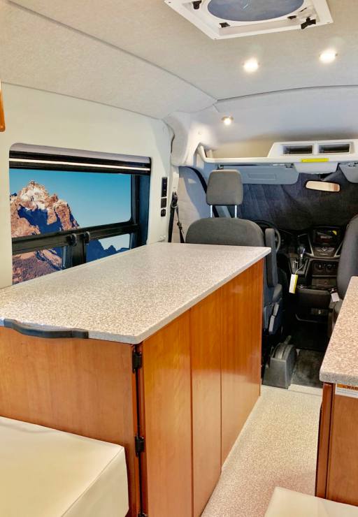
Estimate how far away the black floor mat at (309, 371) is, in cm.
355.9
